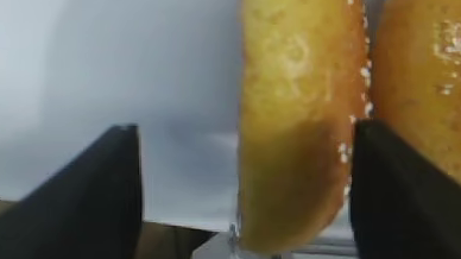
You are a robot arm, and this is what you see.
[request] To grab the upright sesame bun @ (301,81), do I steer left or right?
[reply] right
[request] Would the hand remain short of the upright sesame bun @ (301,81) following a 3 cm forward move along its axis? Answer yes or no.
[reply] no
